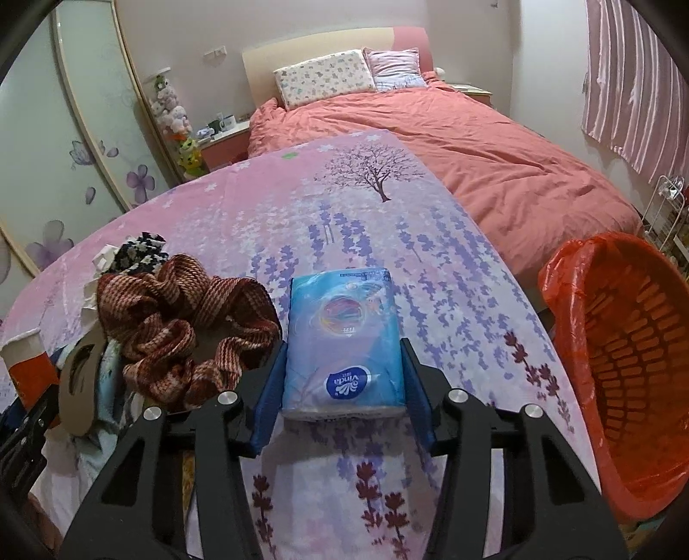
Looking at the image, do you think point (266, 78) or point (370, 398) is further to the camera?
point (266, 78)

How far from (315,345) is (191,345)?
0.219 ft

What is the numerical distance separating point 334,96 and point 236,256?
1.807 metres

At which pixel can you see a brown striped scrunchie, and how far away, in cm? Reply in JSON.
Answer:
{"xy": [181, 319], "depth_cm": 12.8}

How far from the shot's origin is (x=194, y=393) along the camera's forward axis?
106mm

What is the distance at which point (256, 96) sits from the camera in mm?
1576

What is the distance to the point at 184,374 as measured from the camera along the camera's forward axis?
4.32 inches

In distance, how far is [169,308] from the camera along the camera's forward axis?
0.124 metres

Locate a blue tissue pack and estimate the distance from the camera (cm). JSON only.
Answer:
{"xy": [342, 319], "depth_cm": 11.8}

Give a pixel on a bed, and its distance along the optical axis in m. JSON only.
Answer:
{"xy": [495, 142], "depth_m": 0.858}

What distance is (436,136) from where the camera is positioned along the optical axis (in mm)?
919

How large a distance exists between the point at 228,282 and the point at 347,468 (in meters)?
0.116

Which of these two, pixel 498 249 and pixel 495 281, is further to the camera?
pixel 498 249

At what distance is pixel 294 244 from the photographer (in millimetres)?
216

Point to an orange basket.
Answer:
[637,353]

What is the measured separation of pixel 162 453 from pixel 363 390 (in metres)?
0.074

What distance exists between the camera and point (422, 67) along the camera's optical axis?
5.209ft

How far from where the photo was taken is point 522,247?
49.7 centimetres

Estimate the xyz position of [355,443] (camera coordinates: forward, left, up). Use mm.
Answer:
(115, -6, -81)

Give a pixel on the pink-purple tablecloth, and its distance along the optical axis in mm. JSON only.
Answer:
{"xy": [345, 216], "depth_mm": 231}

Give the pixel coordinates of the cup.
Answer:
(26, 362)

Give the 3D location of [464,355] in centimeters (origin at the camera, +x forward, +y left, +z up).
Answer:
(13.5, -6.7, -4.2)

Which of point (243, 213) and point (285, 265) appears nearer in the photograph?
point (285, 265)
